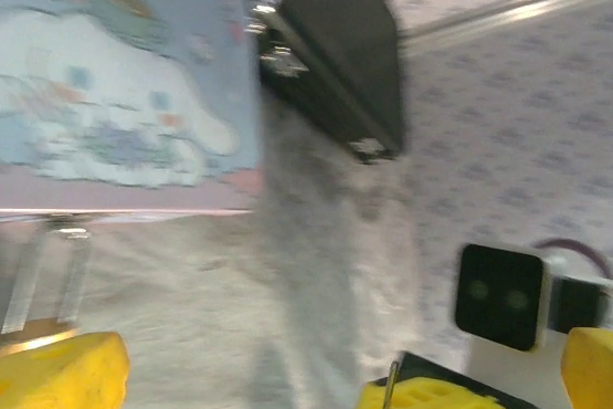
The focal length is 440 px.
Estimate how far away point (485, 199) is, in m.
0.77
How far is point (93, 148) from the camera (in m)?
0.15
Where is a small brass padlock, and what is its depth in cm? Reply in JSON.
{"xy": [22, 334], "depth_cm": 16.9}
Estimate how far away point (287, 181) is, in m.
0.40
